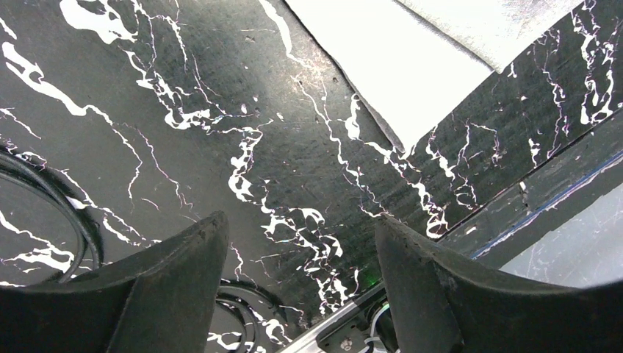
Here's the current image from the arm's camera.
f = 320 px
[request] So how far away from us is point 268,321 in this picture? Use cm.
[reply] About 35.2 centimetres from the camera.
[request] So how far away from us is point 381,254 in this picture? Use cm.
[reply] About 13.7 centimetres from the camera.
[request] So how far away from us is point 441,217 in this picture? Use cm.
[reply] About 35.2 centimetres from the camera.
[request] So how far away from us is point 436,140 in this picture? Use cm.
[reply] About 30.1 centimetres from the camera.
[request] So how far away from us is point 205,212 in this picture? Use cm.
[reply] About 26.8 centimetres from the camera.
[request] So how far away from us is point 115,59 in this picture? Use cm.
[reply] About 20.0 centimetres from the camera.
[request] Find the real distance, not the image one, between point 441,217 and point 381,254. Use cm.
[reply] About 24.5 centimetres, straight-line.
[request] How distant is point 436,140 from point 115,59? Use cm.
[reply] About 26.8 centimetres, straight-line.
